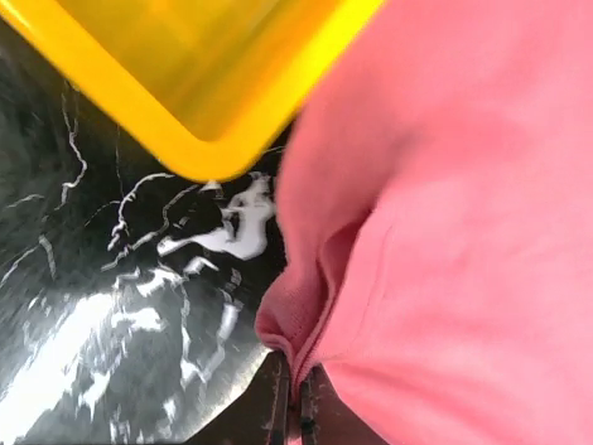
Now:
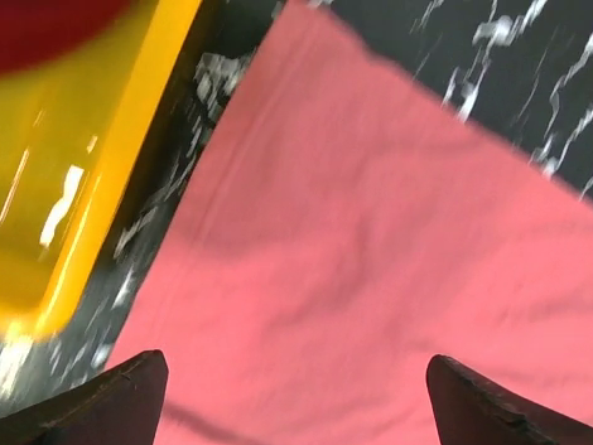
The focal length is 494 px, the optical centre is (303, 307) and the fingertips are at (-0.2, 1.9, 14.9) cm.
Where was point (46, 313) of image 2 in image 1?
[222, 151]
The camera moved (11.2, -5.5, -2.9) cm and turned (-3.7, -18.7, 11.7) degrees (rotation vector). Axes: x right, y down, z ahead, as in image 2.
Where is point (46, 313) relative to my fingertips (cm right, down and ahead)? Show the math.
Match in image 1: (222, 151)
Lens distortion: small
With the camera's turn undone = (222, 151) rotated by (3.7, 18.7, -11.7) degrees = (350, 120)
Parallax in x = 350 - 46 = 304 px
Pixels from centre = 350 - 303 = 47 px
Depth = (focal length * move right - pixels from centre * move ahead) / parallax = (494 * 11.2 - 47 * (-2.9)) / 304 = (5532.8 - (-136.3)) / 304 = 5669.1 / 304 = 18.6 cm
Right of the camera = (x - centre x) * depth / focal length = (46 - 303) * 18.6 / 494 = -9.7 cm
Down from the camera = (y - centre y) * depth / focal length = (313 - 307) * 18.6 / 494 = 0.2 cm
Offset = (right, down, depth) - fingertips = (-9.7, 0.2, 18.6) - (-0.2, 1.9, 14.9) = (-9.5, -1.7, 3.7) cm
If I closed now, would that point be between the fingertips? no
